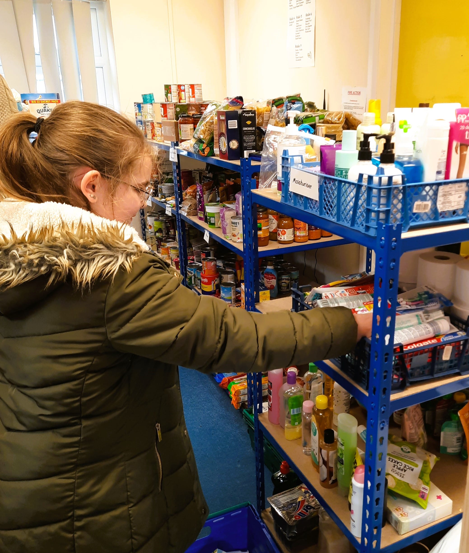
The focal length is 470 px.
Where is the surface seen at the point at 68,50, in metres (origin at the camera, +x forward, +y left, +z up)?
(4.08, 1.45, 1.97)

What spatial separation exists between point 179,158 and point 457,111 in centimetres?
288

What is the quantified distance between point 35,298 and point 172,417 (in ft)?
1.53

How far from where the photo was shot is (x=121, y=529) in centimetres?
108

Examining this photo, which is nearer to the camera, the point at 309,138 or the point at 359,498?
the point at 359,498

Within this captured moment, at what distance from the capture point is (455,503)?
1.21 m

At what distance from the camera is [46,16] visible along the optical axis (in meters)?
3.96

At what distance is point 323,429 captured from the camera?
139 centimetres

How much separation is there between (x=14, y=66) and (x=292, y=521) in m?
4.10

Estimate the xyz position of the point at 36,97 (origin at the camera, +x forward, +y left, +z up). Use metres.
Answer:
(3.36, 1.42, 1.28)

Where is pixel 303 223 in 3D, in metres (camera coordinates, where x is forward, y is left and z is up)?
(2.35, -0.35, 0.27)

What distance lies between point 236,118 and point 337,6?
3.19 feet

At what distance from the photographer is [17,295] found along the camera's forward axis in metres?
0.89

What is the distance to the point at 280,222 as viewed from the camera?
2.31 meters

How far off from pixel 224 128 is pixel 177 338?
5.19ft

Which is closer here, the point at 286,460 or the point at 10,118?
the point at 10,118

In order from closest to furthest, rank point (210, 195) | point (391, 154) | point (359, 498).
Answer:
point (391, 154) → point (359, 498) → point (210, 195)

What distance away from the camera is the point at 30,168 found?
1.01m

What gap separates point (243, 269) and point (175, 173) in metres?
0.94

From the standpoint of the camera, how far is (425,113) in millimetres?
1025

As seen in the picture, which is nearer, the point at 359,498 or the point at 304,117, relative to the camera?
the point at 359,498

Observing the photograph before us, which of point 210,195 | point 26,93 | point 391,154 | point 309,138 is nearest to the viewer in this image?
point 391,154

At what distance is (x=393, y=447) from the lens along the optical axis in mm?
1266
